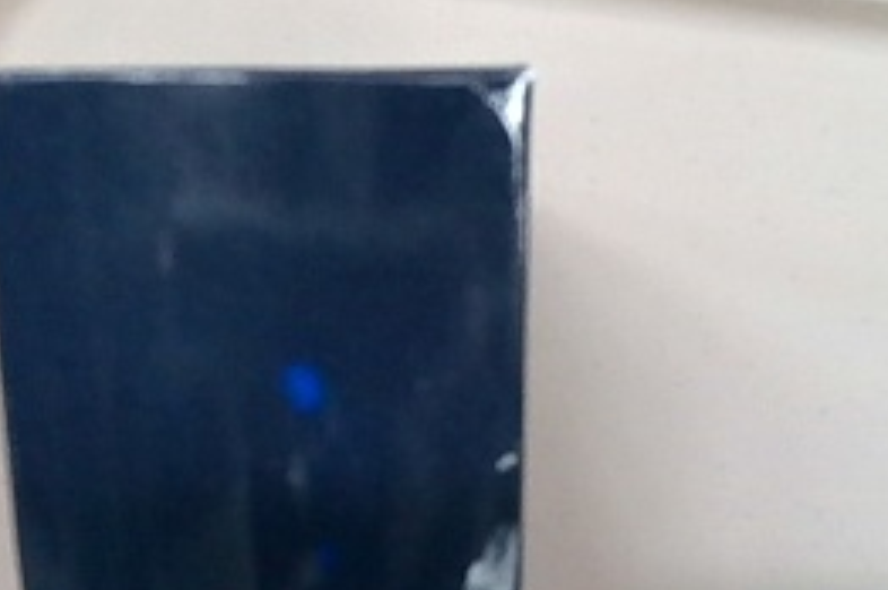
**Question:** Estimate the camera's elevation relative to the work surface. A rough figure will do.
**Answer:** about 222 millimetres

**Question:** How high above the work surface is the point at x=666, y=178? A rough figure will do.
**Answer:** about 0 millimetres

